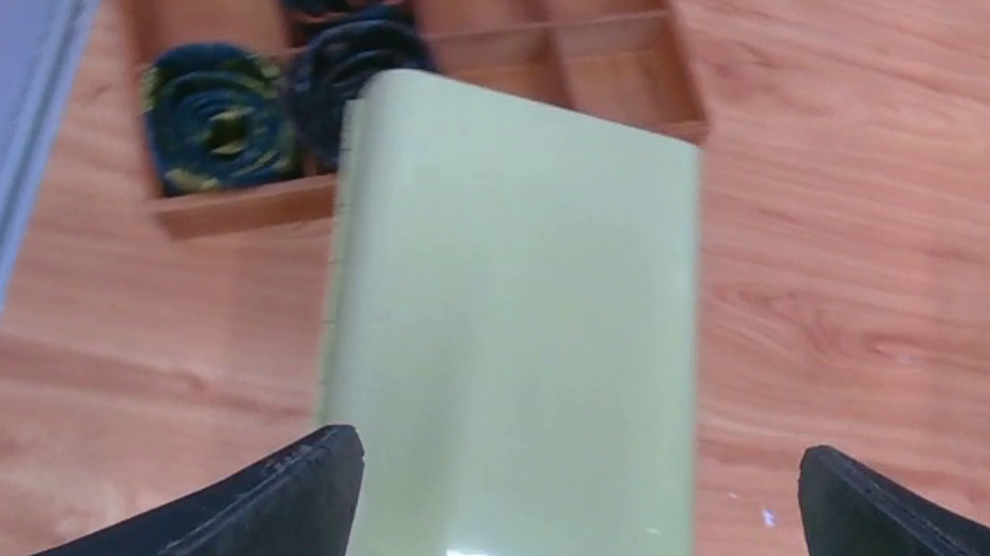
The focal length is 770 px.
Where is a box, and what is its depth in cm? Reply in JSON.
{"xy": [526, 278], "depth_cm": 30.6}
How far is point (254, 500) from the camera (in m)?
0.10
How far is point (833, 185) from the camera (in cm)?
57.3
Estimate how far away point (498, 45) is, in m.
0.50
